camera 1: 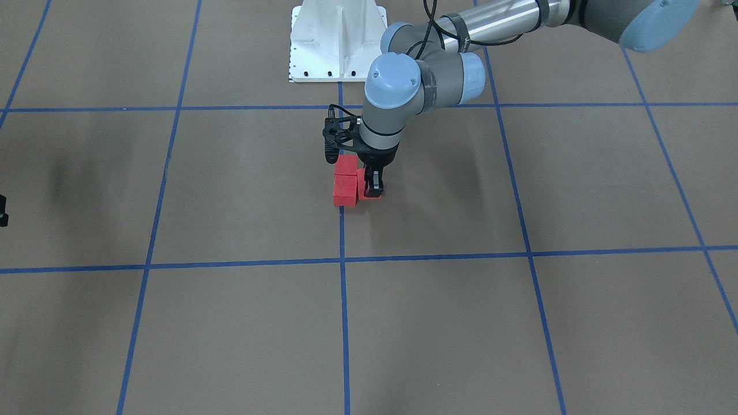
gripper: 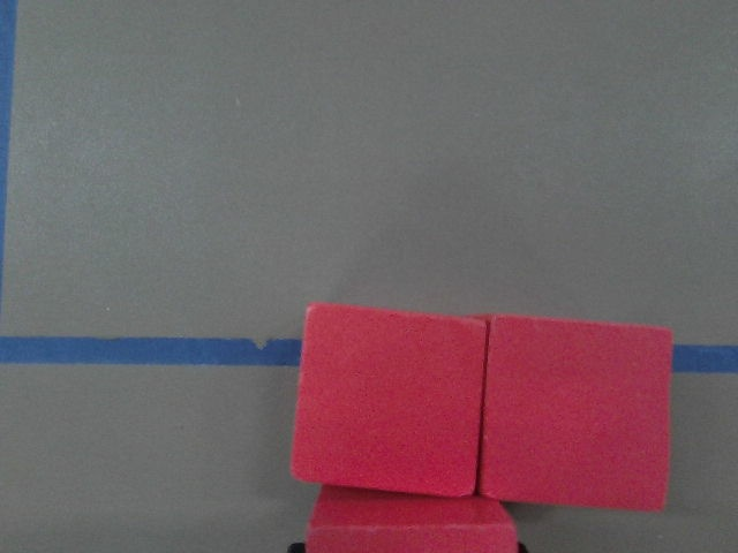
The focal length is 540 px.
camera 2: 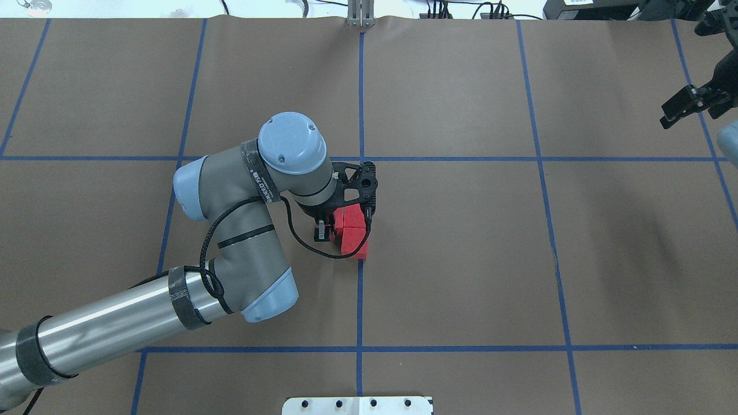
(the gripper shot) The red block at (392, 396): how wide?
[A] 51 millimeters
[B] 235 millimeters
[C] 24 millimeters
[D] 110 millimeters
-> A
